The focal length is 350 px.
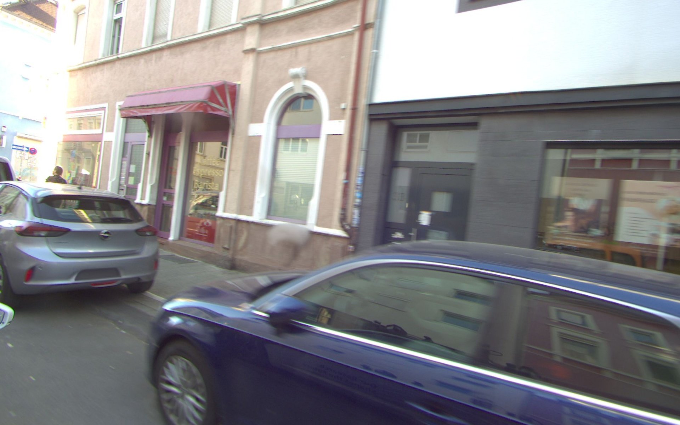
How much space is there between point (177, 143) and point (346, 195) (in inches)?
226

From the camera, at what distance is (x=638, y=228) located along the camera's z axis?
410 centimetres

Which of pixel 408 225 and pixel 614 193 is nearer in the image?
pixel 614 193

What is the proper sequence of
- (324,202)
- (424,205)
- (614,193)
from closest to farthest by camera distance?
1. (614,193)
2. (424,205)
3. (324,202)

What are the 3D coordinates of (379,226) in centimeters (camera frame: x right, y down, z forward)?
(63, 8, 584)

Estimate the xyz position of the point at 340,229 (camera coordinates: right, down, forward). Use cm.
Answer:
(-3, 12, 602)

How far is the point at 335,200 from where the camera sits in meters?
6.18

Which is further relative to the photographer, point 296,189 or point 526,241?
point 296,189

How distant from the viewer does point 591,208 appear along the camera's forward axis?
4319 mm

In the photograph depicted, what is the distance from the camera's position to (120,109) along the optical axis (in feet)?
27.7

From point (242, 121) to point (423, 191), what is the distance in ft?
13.7

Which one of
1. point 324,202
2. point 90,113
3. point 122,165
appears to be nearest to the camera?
point 324,202

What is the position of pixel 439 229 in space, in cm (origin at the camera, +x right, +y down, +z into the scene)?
(153, 11, 545)

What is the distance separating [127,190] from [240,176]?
5002mm

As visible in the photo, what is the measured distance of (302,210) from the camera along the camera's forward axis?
681 centimetres

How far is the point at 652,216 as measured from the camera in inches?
158

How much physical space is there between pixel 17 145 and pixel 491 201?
2703 centimetres

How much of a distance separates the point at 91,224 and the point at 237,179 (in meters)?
3.39

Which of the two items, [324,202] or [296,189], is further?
[296,189]

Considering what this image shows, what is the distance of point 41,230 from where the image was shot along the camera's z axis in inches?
152

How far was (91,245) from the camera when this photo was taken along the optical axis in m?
4.21

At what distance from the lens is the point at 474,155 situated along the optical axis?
523 cm

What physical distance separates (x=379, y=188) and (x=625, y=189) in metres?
3.16
